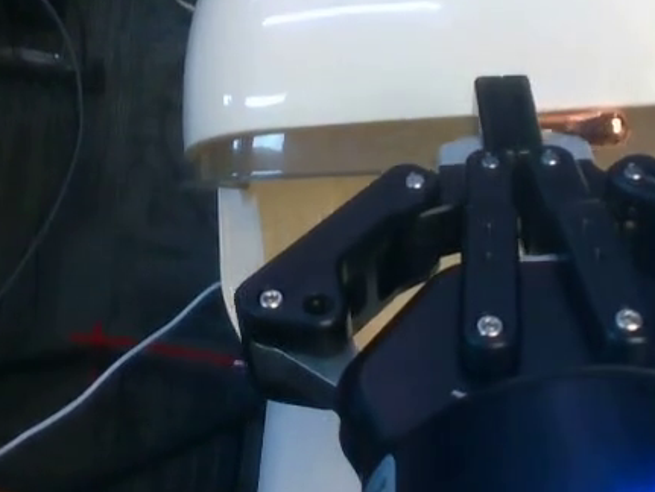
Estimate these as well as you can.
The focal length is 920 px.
1. Depth to the point at (588,459), please. I need it in feet. Format: JSON
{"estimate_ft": 0.4}
2. From where this photo was taken, how far away is the point at (23,249), in feet? Format: JSON
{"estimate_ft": 5.1}
3. From where the camera sits, does the point at (415,67) lie nearer than the point at (139,160)? Format: JSON
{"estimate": true}
4. Range to the point at (96,269), in feet? Format: JSON
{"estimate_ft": 5.0}
5. Looking at this photo, what's the depth of the point at (81,187), in feet? Format: JSON
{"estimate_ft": 5.0}
